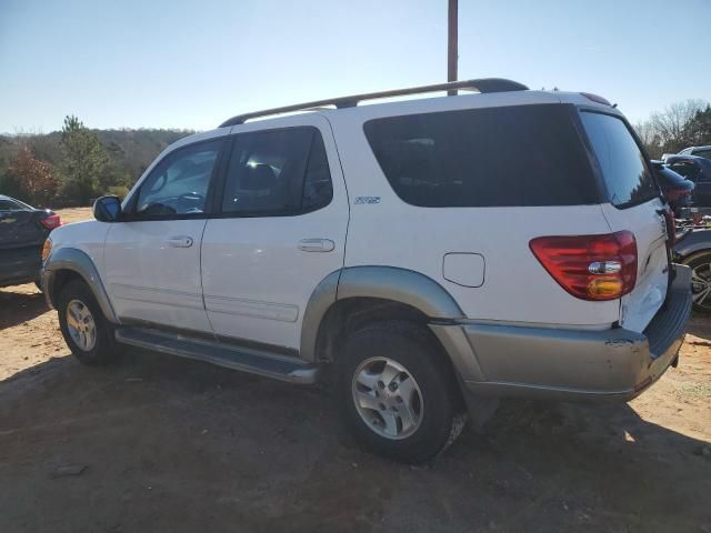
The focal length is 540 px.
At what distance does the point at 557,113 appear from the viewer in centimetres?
247

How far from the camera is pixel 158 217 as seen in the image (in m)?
3.99

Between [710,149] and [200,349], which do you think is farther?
[710,149]

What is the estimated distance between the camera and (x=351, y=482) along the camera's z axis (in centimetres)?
288

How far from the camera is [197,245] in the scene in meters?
3.64

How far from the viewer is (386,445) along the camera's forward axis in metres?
3.00

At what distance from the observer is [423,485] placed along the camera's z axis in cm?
281

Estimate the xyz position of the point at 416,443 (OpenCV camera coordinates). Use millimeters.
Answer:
(323, 946, 2885)

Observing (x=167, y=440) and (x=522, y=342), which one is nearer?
(x=522, y=342)

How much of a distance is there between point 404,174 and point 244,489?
1.86 meters

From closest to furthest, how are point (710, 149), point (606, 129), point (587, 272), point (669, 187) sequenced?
1. point (587, 272)
2. point (606, 129)
3. point (669, 187)
4. point (710, 149)

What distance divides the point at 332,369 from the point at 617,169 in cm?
190

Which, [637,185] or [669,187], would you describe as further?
[669,187]

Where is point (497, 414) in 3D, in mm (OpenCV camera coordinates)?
(926, 970, 3533)

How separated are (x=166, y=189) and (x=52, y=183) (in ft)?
102

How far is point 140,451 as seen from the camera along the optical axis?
10.8 feet

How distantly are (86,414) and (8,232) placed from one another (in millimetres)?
4181

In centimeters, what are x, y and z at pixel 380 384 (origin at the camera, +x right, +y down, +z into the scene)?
(14, 65, 297)

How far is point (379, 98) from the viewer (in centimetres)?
313

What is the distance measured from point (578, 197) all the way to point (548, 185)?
14cm

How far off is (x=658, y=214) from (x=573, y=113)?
100cm

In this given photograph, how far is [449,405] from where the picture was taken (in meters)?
2.77

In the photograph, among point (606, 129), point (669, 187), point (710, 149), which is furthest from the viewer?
point (710, 149)
